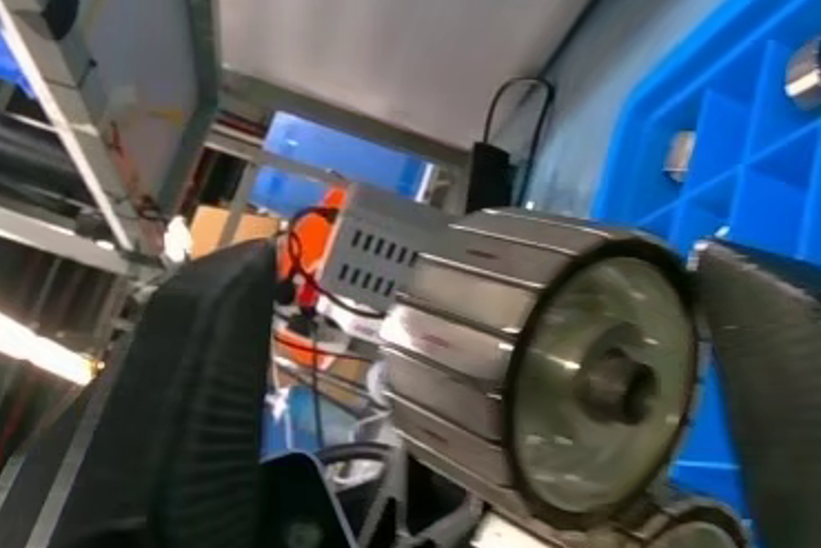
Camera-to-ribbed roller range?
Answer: around 9.8 centimetres
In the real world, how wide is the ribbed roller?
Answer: around 3.9 centimetres
